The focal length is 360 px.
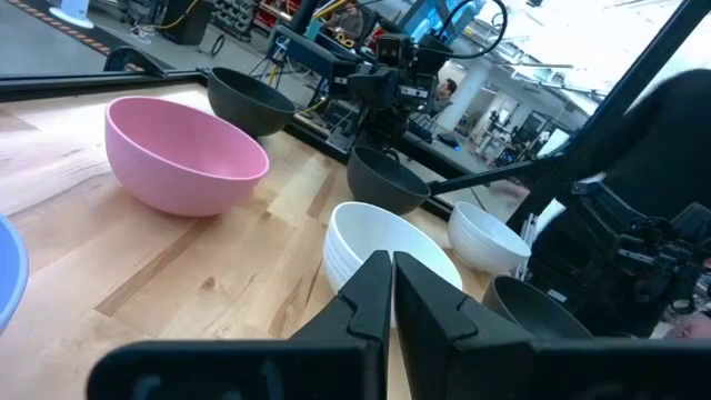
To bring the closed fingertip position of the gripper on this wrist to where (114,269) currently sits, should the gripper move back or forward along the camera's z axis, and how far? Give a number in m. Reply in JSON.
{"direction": "forward", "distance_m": 0.114}

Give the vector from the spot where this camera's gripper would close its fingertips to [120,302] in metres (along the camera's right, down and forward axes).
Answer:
(-0.150, 0.039, 0.100)

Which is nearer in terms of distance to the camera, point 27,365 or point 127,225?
point 27,365

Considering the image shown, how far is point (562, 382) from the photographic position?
36 mm

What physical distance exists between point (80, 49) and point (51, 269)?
2417 millimetres

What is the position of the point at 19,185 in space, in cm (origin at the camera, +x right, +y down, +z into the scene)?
(-22.6, -1.3, 23.7)

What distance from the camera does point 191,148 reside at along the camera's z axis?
0.35 meters

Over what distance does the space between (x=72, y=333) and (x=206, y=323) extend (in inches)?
2.63

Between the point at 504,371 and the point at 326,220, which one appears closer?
the point at 504,371

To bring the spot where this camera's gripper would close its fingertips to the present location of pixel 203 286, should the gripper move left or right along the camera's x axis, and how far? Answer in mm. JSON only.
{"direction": "left", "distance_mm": 116}

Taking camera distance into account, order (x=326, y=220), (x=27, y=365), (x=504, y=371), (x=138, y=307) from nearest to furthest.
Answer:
1. (x=504, y=371)
2. (x=27, y=365)
3. (x=138, y=307)
4. (x=326, y=220)

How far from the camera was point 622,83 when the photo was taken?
0.61 m

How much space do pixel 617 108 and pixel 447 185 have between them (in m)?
0.32

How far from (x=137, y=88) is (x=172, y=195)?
9.83 inches

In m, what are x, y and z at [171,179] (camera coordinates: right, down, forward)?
(-0.131, -0.017, 0.252)

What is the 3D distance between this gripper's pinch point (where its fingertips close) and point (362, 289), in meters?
0.03

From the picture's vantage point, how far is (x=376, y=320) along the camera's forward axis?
0.06 metres

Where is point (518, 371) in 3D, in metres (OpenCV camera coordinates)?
(0.017, 0.018, 0.038)

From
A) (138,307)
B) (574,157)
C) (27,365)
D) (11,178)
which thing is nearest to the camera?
(27,365)

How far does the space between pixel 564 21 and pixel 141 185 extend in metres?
3.44

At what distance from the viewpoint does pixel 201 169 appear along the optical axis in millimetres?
353

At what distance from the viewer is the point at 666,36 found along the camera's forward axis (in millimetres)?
558

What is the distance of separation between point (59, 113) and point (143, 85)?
0.15m

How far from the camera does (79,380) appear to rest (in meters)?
0.17

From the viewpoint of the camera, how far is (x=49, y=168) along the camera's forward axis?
0.853 ft

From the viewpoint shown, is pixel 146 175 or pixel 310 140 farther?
pixel 310 140

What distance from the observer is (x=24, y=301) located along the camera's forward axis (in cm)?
18.6
